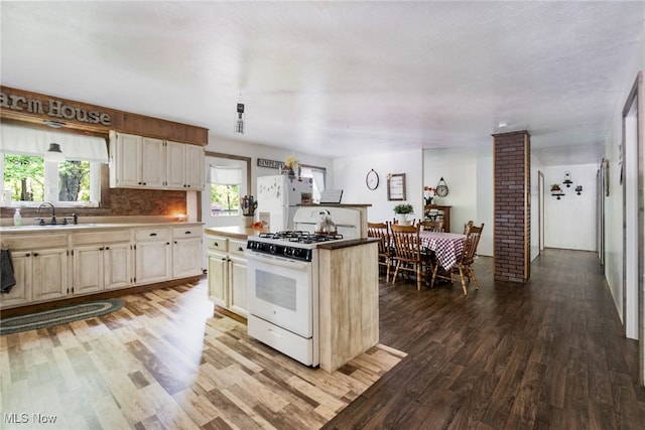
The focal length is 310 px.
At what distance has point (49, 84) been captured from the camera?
306 cm

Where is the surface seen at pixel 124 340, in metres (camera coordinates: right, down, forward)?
(-1.72, 1.09, 2.67)

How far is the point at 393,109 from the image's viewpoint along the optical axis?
12.4 ft

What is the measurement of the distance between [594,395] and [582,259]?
6.03 metres

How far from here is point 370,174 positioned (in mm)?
7219

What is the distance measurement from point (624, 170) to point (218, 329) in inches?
155

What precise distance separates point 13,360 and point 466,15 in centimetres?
400

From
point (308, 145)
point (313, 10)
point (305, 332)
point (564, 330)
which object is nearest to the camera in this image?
point (313, 10)

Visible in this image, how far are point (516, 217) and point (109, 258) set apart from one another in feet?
18.6

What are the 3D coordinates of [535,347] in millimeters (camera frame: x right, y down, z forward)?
(1763, 1100, 2551)

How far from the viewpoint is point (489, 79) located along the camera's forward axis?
9.26ft

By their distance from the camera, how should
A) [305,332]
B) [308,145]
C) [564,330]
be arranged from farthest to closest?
1. [308,145]
2. [564,330]
3. [305,332]

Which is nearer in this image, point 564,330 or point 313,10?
point 313,10

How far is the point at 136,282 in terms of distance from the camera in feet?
13.4

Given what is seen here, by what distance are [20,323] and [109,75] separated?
2566 mm

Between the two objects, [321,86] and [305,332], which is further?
[321,86]

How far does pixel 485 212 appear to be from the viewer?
6973mm

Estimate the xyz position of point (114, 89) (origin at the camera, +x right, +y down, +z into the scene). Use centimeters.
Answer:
(-215, -130, 319)

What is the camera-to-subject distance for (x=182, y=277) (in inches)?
179

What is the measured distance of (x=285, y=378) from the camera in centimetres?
211

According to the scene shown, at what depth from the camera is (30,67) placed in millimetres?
2697

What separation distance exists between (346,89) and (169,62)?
5.28ft
